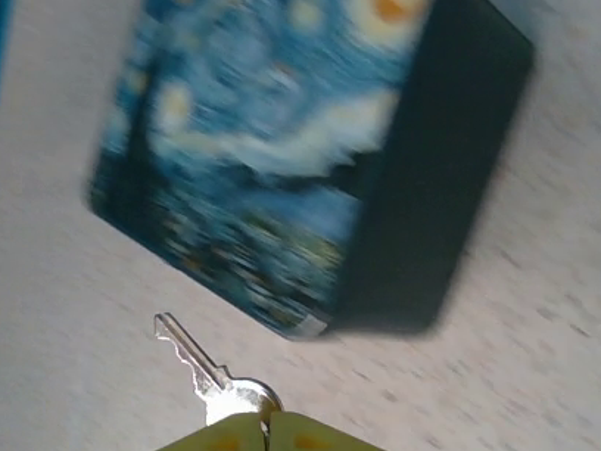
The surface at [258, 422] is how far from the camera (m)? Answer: 0.086 metres
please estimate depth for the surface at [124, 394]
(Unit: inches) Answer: 14.4 inches
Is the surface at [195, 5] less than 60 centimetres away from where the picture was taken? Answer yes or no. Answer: Yes
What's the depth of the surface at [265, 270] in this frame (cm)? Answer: 19.1 centimetres
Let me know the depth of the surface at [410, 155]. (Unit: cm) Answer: 17.7 centimetres
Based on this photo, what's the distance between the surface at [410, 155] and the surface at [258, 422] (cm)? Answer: 11.1 centimetres
